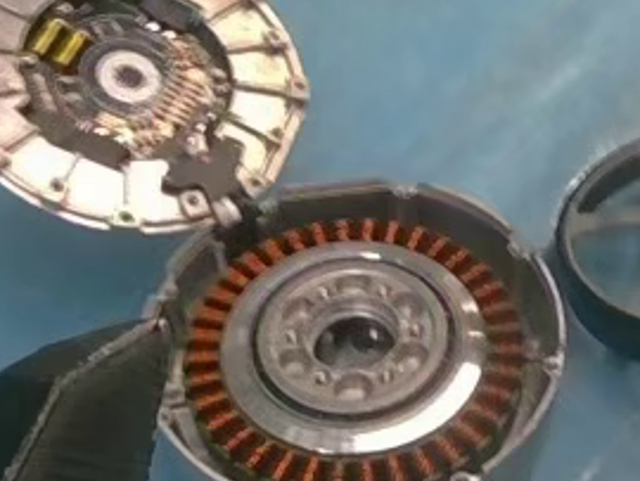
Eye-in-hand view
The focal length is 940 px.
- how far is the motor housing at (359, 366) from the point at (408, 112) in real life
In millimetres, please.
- They're about 125 millimetres apart.
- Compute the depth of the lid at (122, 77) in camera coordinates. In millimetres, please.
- Roughly 249 millimetres from the viewpoint.
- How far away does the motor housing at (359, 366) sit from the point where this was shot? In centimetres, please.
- The depth is 20.7 centimetres.
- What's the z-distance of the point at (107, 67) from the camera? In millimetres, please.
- Estimated at 249 millimetres.
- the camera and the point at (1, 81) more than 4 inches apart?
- Yep
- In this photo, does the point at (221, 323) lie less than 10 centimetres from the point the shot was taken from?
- Nope
